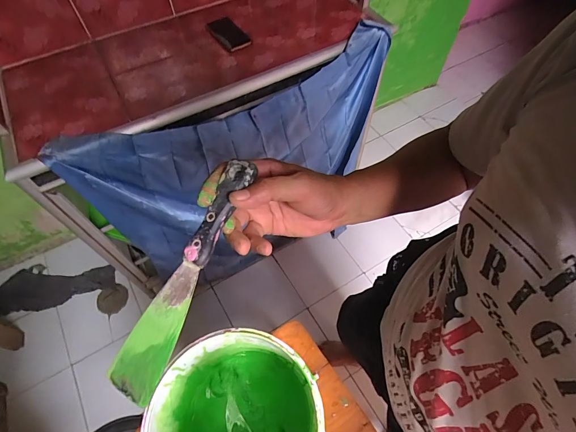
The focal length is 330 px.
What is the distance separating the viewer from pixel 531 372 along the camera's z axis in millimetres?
236

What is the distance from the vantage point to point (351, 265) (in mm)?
1466

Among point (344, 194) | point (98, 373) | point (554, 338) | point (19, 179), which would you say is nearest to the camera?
point (554, 338)

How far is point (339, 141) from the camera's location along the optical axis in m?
1.154

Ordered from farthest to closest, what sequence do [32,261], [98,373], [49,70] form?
[32,261] > [98,373] > [49,70]

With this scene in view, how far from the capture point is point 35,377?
1.284 metres

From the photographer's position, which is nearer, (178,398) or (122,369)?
(122,369)

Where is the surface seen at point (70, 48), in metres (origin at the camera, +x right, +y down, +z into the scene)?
(-0.676, -0.521, 1.020)

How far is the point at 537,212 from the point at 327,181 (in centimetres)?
16.0

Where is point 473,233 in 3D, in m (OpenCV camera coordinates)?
(0.152, 0.015, 0.270)

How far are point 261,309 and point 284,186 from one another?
3.699 ft

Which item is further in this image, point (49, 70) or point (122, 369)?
point (49, 70)

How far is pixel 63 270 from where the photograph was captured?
153.3 cm

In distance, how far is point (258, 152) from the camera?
94.4 cm

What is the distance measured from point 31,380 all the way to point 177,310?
1.488m

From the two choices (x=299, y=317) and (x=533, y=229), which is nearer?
(x=533, y=229)

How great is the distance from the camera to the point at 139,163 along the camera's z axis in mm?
825

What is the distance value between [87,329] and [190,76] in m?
1.126

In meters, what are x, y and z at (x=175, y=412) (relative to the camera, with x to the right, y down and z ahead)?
(-0.142, 0.247, 0.413)

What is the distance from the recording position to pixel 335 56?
0.900 metres

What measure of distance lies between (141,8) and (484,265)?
1211 mm

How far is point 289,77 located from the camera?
883 mm

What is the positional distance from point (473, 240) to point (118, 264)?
1.166m
